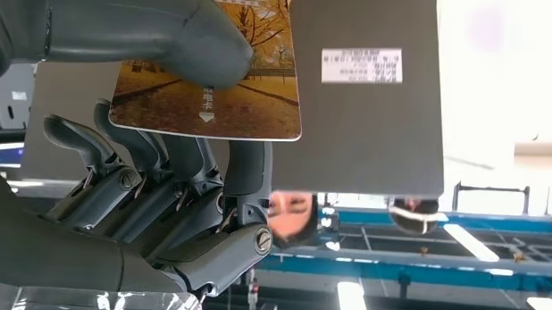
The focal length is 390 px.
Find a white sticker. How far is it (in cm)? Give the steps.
Location: (352, 65)
Endpoints: (322, 65), (401, 65)
Size in the image = 401 - 322 = 79 px
Physical size ~ 6.4 cm
Depth = focal length * physical size / size in the image = 390 * 6.4 / 79 = 31.6 cm
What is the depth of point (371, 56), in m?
0.319
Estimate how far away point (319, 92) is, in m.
0.319
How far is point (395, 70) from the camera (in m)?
0.314
